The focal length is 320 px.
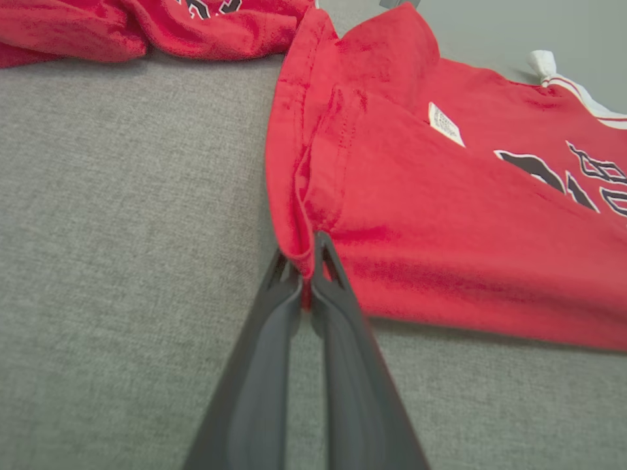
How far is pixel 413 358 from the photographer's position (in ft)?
0.41

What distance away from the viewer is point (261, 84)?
0.17 meters

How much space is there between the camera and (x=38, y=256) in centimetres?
9.9

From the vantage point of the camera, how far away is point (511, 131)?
0.725 feet

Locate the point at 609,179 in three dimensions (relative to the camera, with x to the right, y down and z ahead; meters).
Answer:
(0.216, -0.041, 0.233)

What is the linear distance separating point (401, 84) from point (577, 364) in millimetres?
163

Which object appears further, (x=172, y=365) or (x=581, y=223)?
(x=581, y=223)

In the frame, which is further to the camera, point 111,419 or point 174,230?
point 174,230

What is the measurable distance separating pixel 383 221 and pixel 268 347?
79mm

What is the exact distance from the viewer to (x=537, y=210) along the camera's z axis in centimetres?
17.0

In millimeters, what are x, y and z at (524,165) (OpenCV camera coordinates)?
(131, -43, 199)

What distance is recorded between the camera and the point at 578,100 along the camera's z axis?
0.939 ft

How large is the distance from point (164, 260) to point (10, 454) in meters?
0.07

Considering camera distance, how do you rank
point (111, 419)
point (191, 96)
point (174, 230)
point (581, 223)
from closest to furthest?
point (111, 419)
point (174, 230)
point (191, 96)
point (581, 223)

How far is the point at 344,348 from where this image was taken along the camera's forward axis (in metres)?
0.07

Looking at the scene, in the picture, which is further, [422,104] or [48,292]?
[422,104]

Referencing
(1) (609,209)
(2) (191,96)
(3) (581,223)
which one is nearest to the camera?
(2) (191,96)

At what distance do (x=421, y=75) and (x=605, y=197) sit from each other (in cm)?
15.0

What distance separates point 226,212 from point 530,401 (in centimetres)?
14.6

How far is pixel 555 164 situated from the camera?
0.706ft

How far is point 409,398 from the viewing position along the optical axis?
118 mm

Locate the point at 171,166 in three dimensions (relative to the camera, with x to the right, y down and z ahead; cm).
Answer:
(-6.0, -2.9, 12.9)

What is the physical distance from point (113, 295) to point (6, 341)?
0.03m
